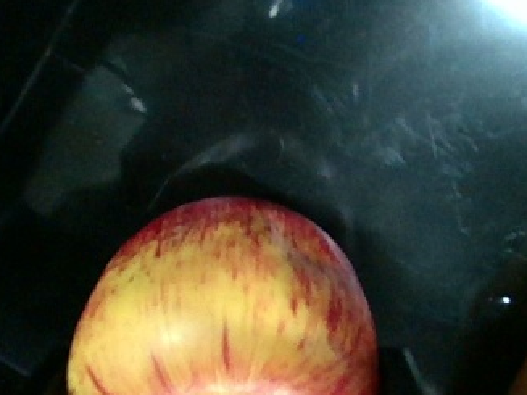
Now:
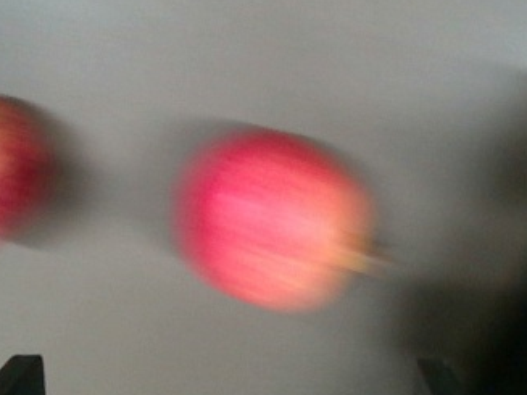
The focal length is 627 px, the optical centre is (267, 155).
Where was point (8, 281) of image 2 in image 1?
out of view
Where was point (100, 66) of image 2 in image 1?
out of view
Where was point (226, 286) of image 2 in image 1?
out of view
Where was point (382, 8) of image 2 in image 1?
out of view
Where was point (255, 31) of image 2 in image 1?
out of view
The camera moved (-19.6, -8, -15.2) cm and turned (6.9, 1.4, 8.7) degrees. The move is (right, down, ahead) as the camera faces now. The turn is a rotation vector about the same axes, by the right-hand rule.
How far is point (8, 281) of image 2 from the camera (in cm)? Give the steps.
Match in image 1: out of view, so can't triangulate
Estimated depth ≈ 32.5 cm
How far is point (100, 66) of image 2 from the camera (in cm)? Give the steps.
Match in image 1: out of view, so can't triangulate
Estimated depth ≈ 30.4 cm
